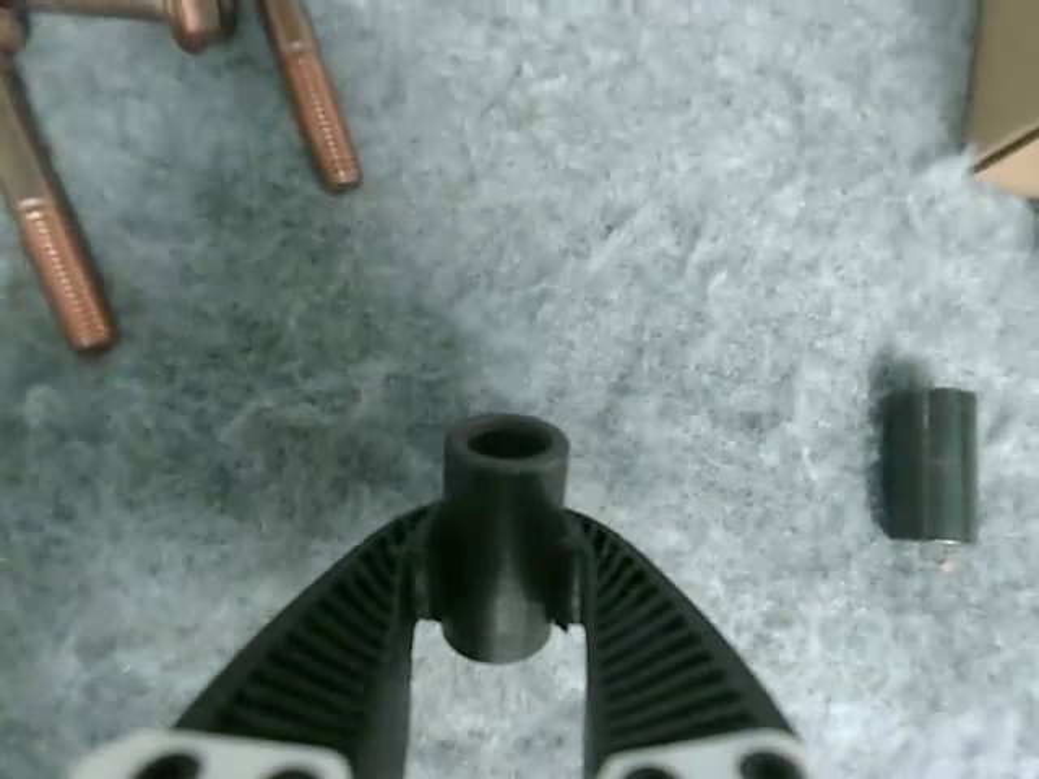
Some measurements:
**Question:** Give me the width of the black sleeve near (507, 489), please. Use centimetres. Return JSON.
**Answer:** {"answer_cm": 2.2}

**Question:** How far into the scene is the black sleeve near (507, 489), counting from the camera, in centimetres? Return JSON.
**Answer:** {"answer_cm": 10.1}

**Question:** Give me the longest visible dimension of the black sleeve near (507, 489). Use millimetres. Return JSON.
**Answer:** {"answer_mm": 38}

